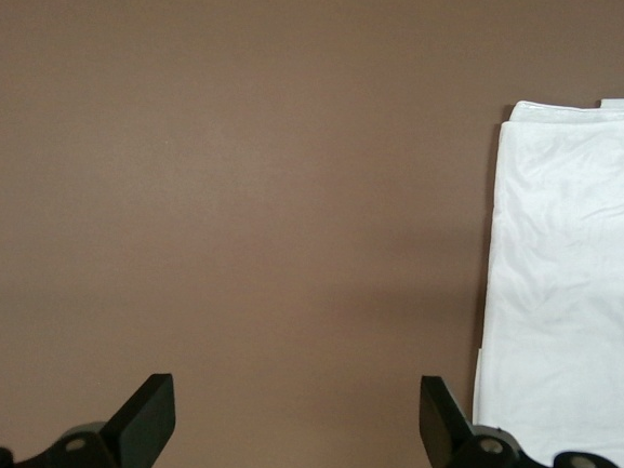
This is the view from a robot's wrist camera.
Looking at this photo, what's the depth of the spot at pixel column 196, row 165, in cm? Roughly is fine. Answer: 57cm
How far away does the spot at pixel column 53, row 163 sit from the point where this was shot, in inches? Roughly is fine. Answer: 23in
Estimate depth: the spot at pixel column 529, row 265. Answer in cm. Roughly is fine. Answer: 55cm
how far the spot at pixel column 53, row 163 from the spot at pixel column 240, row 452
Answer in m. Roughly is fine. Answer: 0.48m
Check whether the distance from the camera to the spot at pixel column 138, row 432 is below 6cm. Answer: nope
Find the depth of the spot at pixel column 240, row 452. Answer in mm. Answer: 597mm
